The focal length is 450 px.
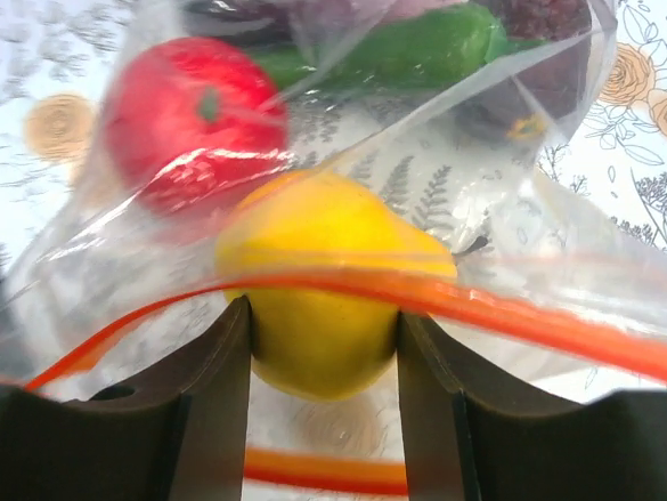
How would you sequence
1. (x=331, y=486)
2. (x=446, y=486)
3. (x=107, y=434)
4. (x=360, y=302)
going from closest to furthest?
(x=107, y=434), (x=446, y=486), (x=360, y=302), (x=331, y=486)

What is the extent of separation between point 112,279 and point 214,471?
148 mm

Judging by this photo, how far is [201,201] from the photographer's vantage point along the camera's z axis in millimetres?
182

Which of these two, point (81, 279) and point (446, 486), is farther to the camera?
point (81, 279)

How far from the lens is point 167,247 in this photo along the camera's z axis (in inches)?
7.97

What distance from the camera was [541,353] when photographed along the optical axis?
20.7 cm

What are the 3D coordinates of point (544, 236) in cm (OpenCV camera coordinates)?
(10.2, -0.7, 21.6)

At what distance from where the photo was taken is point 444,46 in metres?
0.190

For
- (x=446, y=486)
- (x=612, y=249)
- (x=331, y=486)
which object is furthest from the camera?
(x=612, y=249)

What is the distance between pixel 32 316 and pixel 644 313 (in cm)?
28.3

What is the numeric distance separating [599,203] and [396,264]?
14.9 centimetres

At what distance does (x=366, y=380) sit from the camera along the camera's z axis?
0.134 metres

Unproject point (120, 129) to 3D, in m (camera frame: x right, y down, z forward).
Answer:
(-0.080, -0.045, 0.167)

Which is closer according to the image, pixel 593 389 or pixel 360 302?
pixel 360 302

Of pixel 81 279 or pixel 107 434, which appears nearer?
pixel 107 434

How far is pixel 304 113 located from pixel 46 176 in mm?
140

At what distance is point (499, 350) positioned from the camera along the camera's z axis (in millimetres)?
205

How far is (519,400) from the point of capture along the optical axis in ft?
0.225

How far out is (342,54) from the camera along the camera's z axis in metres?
0.213

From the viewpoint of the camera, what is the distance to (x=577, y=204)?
223mm

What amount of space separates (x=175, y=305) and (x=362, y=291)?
12.4 centimetres

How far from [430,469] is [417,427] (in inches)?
0.52

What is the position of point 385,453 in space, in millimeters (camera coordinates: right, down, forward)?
(23, 90, 199)
